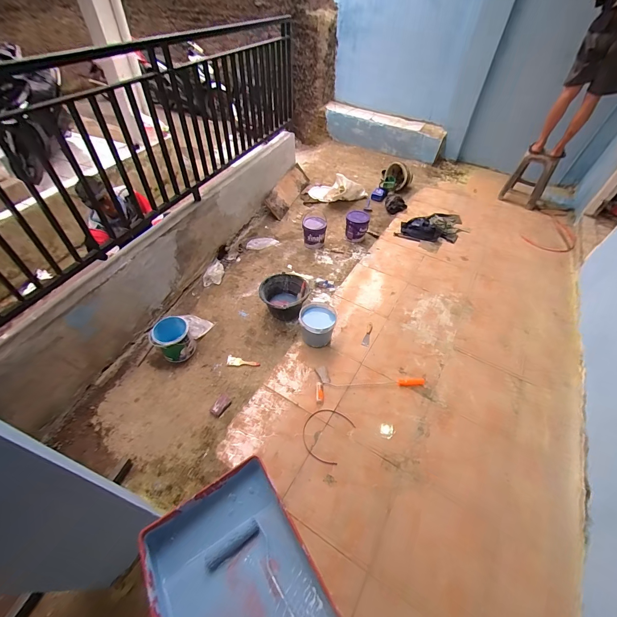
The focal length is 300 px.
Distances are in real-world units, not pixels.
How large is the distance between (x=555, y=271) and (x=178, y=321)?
269.9cm

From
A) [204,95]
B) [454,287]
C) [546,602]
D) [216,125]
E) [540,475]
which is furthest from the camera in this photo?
[454,287]

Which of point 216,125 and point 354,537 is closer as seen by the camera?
point 354,537

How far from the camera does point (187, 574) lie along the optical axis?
2.022 ft

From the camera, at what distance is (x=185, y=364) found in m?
1.769

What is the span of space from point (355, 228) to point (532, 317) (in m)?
1.353

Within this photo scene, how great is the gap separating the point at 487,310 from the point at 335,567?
170.9cm

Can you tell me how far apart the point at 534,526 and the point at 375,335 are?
109.5cm

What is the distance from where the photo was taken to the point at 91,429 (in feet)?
5.105

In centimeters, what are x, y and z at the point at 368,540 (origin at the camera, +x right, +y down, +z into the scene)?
(23.8, 92.2, 120.8)

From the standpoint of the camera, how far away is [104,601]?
108.3cm

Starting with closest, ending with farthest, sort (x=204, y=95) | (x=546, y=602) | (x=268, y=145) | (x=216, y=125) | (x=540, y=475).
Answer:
1. (x=546, y=602)
2. (x=540, y=475)
3. (x=204, y=95)
4. (x=216, y=125)
5. (x=268, y=145)

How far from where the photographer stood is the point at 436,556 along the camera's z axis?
119.3 centimetres

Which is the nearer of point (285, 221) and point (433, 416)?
point (433, 416)

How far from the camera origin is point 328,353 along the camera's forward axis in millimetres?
1802

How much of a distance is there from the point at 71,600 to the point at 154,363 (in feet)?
3.440

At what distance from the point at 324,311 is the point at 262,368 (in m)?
0.487

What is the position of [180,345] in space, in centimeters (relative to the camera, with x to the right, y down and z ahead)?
(-70.9, 20.6, 168.6)

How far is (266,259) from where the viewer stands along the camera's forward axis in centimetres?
233.7

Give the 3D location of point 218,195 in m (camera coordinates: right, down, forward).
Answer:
(-0.619, -0.776, 2.100)

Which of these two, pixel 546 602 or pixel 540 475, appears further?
pixel 540 475

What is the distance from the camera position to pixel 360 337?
1857 millimetres

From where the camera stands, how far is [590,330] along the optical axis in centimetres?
178.8
